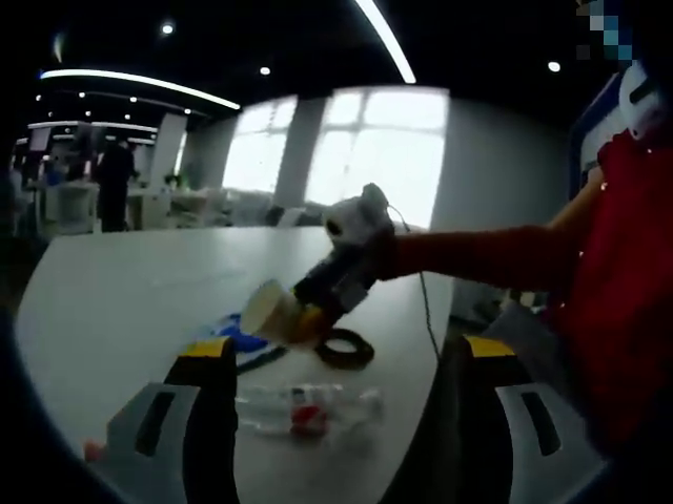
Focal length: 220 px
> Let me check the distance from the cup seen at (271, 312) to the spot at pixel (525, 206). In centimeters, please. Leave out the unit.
258
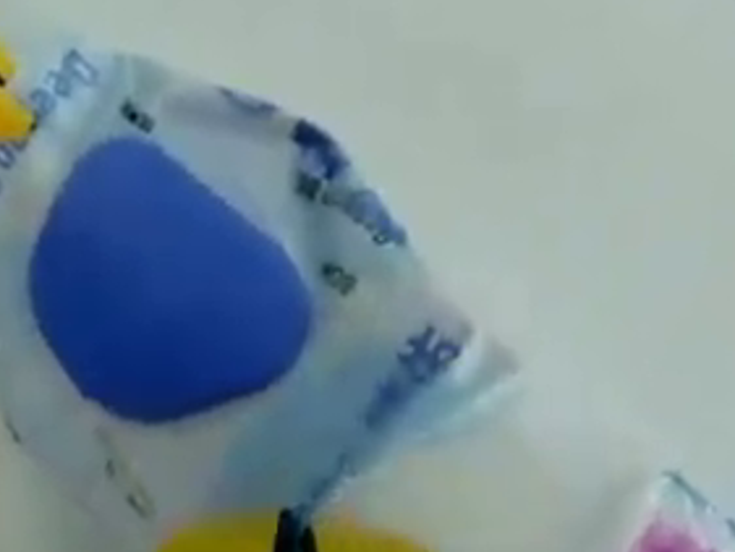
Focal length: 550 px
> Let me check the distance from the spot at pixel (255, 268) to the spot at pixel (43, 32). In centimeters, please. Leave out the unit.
22
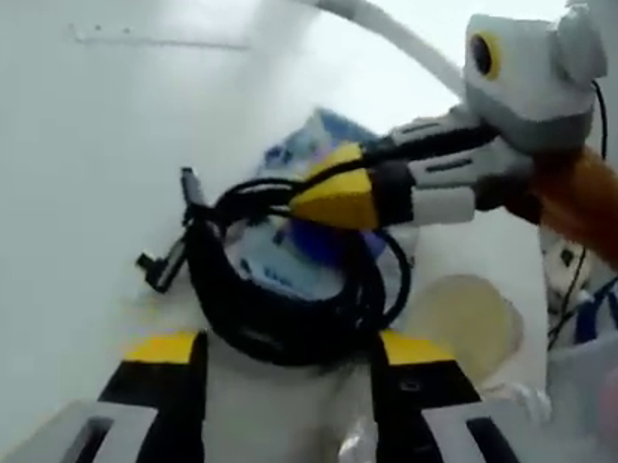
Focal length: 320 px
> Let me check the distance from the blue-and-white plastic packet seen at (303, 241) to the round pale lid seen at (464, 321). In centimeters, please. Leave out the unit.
10
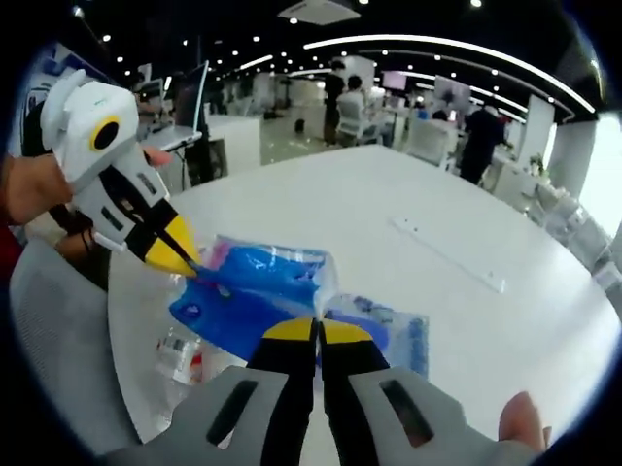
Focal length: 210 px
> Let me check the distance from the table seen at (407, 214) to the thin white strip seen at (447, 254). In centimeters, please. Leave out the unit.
15
